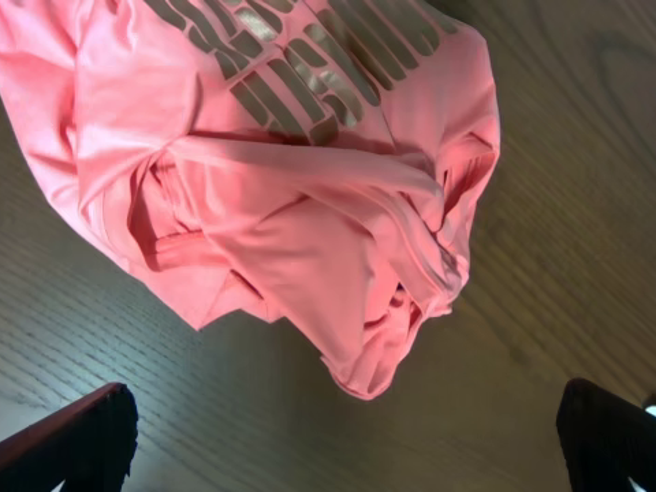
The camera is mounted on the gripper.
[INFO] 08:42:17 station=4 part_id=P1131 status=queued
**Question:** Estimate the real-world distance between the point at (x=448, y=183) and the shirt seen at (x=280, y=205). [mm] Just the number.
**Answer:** 123

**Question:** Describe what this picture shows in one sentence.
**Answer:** A crumpled pink garment with a metallic-looking pattern lies on a dark wood-grain surface, with two dark gripper fingers at the lower corners.

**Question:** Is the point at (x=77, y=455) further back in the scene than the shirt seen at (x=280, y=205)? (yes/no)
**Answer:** no

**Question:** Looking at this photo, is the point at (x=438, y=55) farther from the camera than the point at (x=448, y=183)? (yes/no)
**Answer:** no

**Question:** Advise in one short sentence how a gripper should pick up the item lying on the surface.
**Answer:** Pinch a raised fold of the fabric gently and lift slowly.

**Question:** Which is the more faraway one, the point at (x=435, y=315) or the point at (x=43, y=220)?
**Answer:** point at (x=435, y=315)

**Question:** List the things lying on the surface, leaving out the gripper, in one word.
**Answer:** Clothing

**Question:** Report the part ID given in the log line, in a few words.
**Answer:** Part ID P1131

